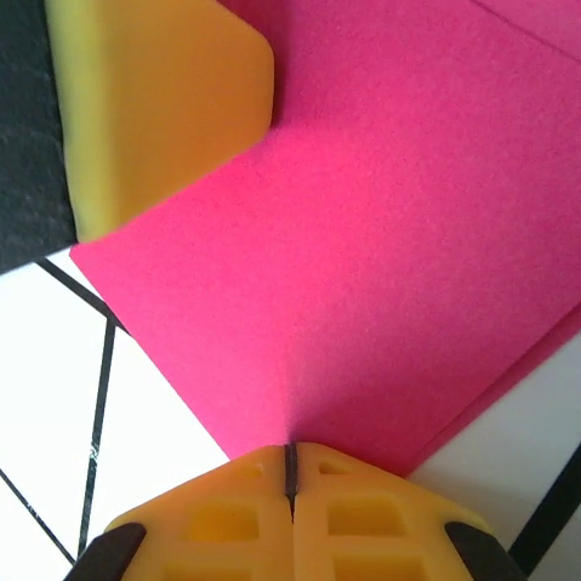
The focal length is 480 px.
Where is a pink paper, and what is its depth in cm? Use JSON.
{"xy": [449, 182], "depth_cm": 6.7}
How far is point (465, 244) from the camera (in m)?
0.067
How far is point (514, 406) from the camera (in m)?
0.068
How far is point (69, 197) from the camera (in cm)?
5.5
